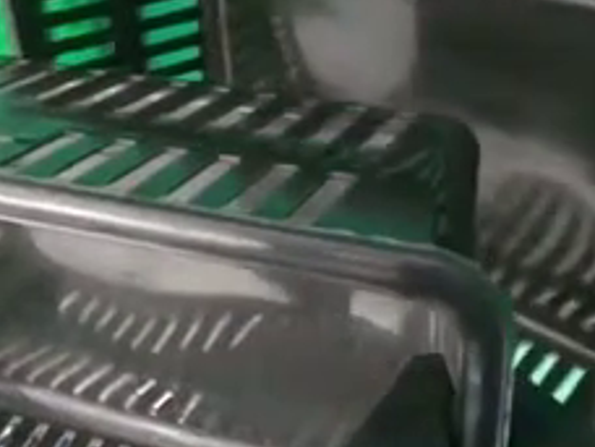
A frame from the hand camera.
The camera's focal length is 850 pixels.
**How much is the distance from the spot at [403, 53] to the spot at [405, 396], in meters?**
0.119 meters

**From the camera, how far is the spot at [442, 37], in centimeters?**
18.3 centimeters

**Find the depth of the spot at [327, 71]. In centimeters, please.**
21.2 centimeters

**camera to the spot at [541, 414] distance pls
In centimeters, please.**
8.3 centimeters

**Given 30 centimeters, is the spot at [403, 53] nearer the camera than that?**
Yes

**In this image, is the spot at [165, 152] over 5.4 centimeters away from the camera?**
Yes

